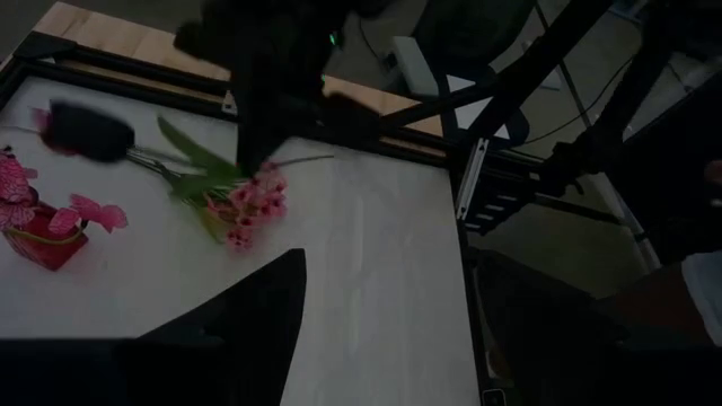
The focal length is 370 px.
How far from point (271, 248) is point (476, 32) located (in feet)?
3.993

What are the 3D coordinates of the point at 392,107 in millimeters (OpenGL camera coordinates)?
(60, 210, -776)

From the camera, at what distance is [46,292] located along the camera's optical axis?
0.419 metres

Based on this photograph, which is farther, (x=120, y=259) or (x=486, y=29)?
(x=486, y=29)

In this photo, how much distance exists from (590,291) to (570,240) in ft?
0.905

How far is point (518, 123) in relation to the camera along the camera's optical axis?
1434mm

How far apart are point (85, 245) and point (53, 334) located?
108mm

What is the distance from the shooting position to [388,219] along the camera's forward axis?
0.624 metres

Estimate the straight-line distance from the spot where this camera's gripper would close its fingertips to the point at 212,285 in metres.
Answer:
0.434

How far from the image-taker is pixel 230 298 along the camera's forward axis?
0.073 meters

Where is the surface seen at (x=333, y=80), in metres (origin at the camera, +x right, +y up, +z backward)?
(-0.064, 0.266, -0.769)

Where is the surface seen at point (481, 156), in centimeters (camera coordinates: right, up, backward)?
(21.5, 9.2, -66.6)

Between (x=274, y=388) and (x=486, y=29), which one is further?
(x=486, y=29)

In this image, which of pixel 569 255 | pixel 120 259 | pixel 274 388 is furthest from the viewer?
pixel 569 255

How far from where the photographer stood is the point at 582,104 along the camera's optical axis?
2.552 m

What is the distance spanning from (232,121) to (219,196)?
171mm

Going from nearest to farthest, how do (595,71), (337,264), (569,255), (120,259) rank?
(120,259)
(337,264)
(569,255)
(595,71)

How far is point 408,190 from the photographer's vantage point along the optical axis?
67.1 centimetres

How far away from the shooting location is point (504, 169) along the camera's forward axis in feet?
2.489

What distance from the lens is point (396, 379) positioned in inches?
19.34

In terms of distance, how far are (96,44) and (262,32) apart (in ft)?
1.842

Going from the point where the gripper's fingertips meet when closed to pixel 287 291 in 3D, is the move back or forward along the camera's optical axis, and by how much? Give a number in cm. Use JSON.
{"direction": "back", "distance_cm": 2.5}

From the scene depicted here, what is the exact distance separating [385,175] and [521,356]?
0.596 metres

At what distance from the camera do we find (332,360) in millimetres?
479

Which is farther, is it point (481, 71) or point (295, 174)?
point (481, 71)

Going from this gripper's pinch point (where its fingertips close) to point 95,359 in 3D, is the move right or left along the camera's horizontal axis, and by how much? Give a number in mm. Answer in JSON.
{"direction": "left", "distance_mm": 36}

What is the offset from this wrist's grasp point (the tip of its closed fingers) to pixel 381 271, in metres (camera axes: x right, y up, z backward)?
(0.018, -0.081, -0.458)
